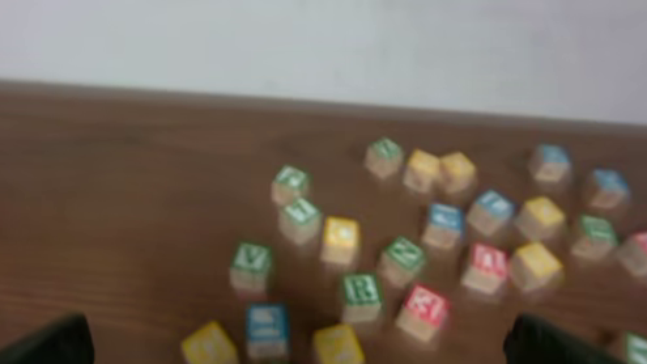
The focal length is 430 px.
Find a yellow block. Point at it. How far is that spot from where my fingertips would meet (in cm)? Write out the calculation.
Where the fingertips would meet: pixel (291, 339), depth ≈ 9.5 cm
Yellow block: pixel (337, 347), depth ≈ 31.8 cm
Forward = object depth - fingertip depth = 31.8 - 9.5 = 22.3 cm
Right of the fingertips ≈ 3.2 cm
Down from the fingertips ≈ 8.5 cm
Straight-line distance = sqrt(forward^2 + right^2 + down^2) = sqrt(22.3^2 + 3.2^2 + 8.5^2) = 24.1 cm
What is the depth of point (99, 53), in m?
0.55
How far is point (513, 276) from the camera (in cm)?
40.4
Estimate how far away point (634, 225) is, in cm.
46.6
